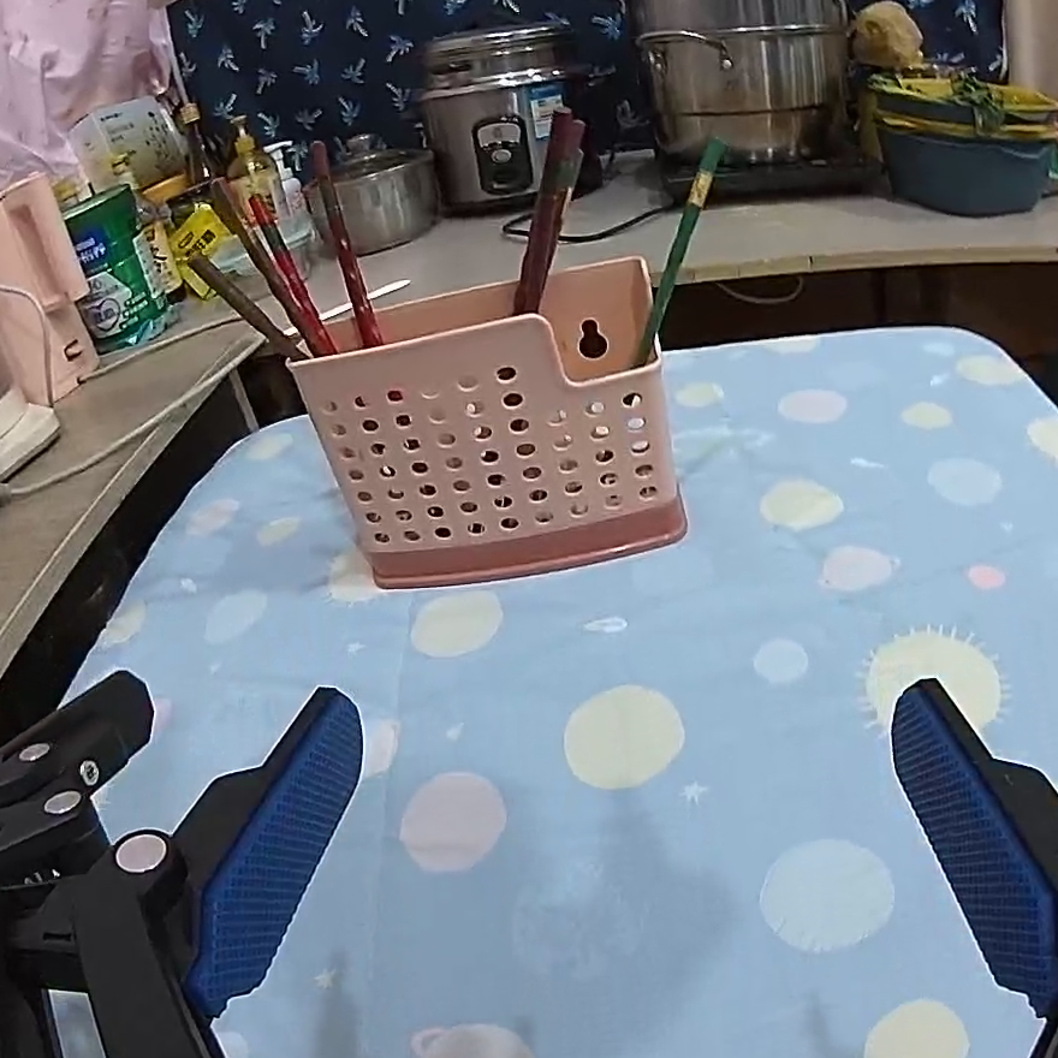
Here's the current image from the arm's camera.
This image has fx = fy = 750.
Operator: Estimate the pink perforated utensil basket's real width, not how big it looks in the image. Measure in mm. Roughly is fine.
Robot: 180 millimeters
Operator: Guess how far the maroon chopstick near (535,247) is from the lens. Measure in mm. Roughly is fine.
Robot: 365 millimeters
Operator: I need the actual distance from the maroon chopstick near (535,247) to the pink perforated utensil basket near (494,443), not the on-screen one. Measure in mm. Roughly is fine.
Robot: 103 millimeters
